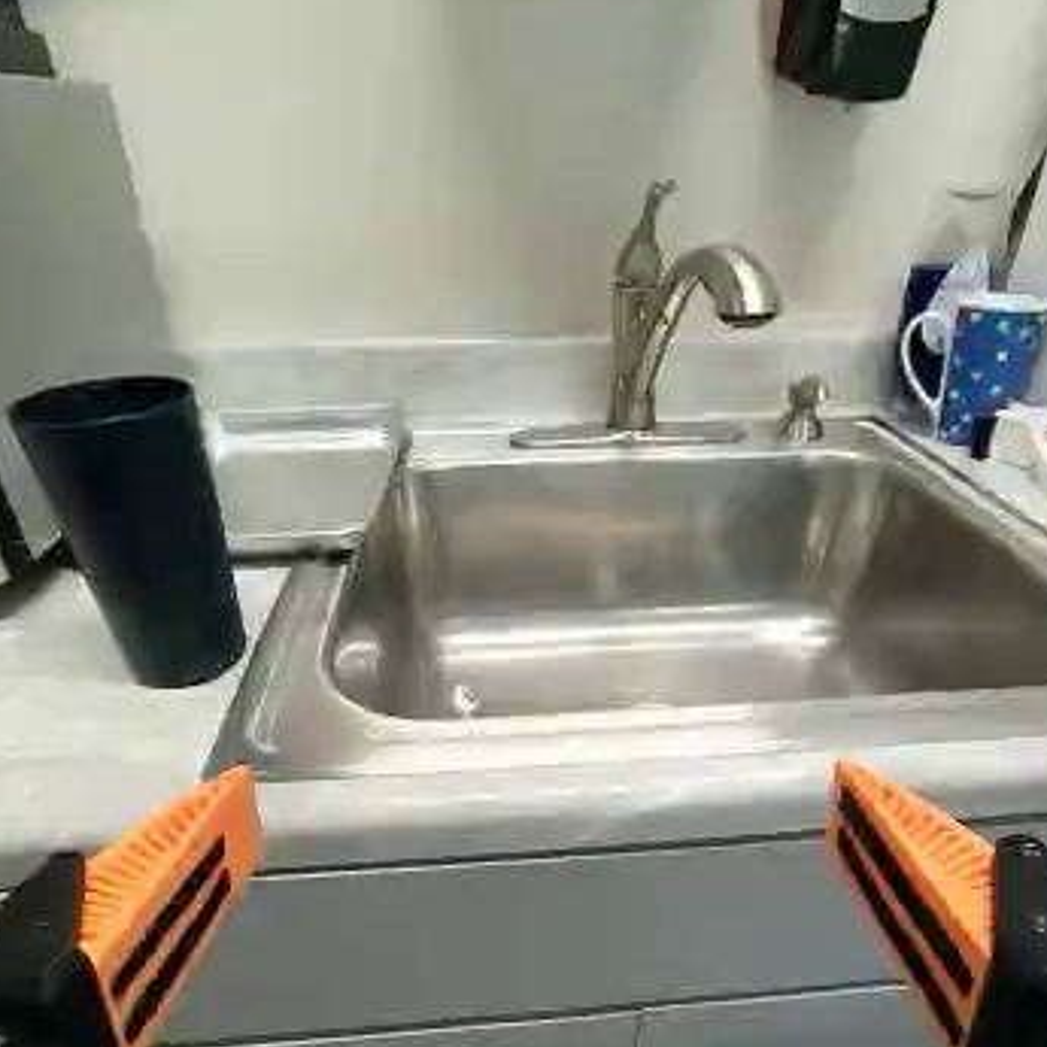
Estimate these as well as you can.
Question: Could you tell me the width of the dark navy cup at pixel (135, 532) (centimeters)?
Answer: 8.2

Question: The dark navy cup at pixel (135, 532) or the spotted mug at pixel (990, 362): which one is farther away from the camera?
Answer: spotted mug

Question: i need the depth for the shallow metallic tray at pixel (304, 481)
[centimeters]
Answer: 68.7

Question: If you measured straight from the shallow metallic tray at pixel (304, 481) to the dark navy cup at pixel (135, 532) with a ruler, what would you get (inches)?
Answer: 12.4

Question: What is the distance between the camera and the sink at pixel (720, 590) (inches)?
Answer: 32.5

